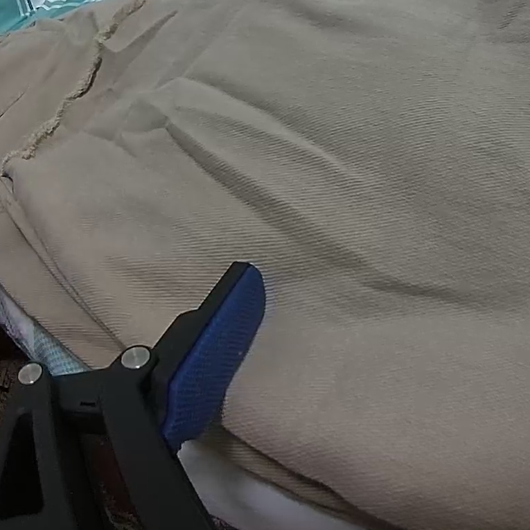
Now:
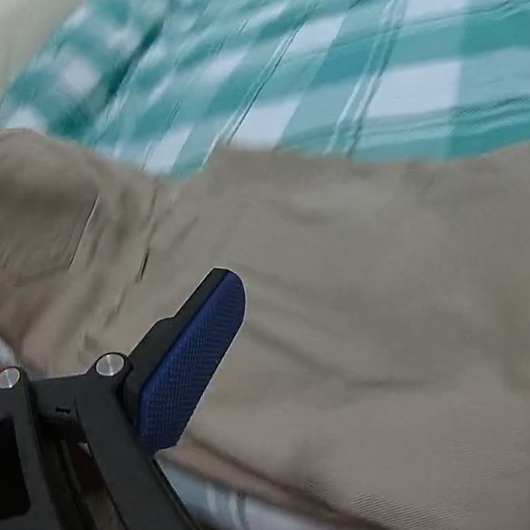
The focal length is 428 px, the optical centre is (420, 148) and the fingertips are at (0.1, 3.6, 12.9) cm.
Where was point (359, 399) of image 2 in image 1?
[389, 312]
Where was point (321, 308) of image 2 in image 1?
[336, 149]
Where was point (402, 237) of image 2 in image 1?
[468, 72]
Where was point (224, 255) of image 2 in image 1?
[199, 60]
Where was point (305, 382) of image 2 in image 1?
[300, 269]
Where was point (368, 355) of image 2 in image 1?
[406, 240]
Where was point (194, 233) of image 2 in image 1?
[164, 33]
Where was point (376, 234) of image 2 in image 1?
[429, 61]
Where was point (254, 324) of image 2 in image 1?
[225, 161]
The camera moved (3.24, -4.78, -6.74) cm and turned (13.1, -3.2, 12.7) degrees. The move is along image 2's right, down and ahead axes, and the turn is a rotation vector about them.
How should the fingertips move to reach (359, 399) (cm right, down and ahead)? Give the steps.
Match in image 1: (389, 312)
Lens distortion: too large to triangulate
Depth ~ 15.3 cm
Right of the camera ~ -2.5 cm
Down from the camera ~ 10.4 cm
Offset = (right, down, depth) - fingertips = (-2.5, 10.4, 15.3) - (0.1, 3.6, 12.9) = (-2.6, 6.8, 2.4) cm
Between the fingers? no
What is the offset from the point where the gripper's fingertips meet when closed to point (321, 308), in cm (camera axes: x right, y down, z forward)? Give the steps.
Match in image 1: (336, 149)
Lens distortion: too large to triangulate
Depth ~ 19.9 cm
Right of the camera ~ -5.0 cm
Down from the camera ~ 8.0 cm
Offset = (right, down, depth) - fingertips = (-5.0, 8.0, 19.9) - (0.1, 3.6, 12.9) = (-5.1, 4.4, 7.0) cm
Between the fingers? no
